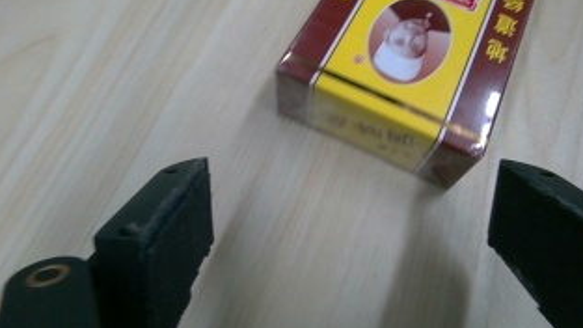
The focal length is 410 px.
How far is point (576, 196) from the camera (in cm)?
7.4
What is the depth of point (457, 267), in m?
0.113
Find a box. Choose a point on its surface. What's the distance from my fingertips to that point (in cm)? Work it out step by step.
Where the fingertips would meet: at (351, 185), depth ≈ 11.4 cm
Box: at (397, 60), depth ≈ 11.2 cm
Ahead = object depth - fingertip depth = 11.2 - 11.4 = -0.2 cm
Right of the fingertips ≈ 1.3 cm
Down from the fingertips ≈ -3.5 cm
Total distance = sqrt(ahead^2 + right^2 + down^2) = sqrt((-0.2)^2 + 1.3^2 + (-3.5)^2) = 3.7 cm
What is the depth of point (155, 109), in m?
0.128
